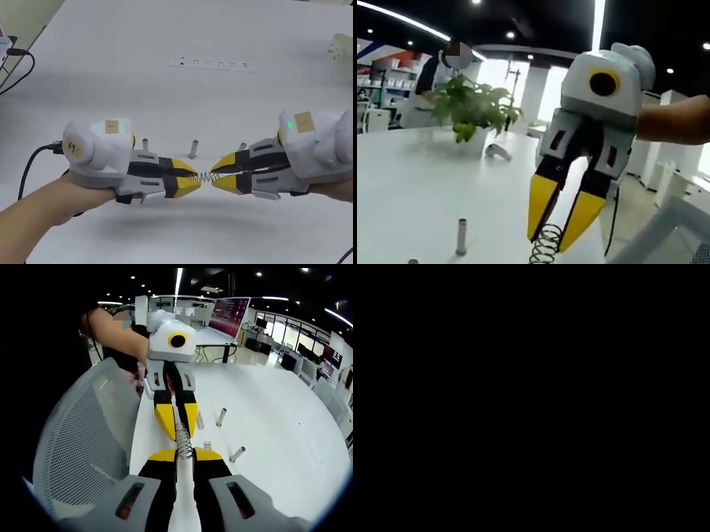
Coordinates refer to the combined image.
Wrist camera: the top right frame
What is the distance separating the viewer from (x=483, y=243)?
0.914 feet

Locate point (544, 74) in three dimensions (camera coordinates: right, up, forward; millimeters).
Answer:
(285, 1524, 5182)

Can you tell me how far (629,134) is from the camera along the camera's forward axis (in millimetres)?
178

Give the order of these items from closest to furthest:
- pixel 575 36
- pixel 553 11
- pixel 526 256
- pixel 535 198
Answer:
pixel 535 198, pixel 526 256, pixel 553 11, pixel 575 36

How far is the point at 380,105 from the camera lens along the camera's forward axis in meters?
2.99

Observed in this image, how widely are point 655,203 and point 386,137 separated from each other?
423.6cm

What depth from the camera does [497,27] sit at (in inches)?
164.49

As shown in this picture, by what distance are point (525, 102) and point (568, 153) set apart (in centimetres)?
512.0

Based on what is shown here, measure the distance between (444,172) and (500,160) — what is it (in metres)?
0.30

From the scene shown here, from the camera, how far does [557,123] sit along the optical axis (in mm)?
191

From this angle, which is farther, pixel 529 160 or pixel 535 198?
pixel 529 160

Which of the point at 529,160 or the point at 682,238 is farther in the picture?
the point at 529,160

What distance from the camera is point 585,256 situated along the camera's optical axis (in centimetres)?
28.9

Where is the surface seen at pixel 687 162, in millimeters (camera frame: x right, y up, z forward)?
(3546, -503, 3689)

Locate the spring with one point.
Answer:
(542, 261)

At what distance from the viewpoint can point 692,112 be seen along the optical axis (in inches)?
10.96

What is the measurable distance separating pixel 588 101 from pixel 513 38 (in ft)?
16.39

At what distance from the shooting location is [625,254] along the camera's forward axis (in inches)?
10.32
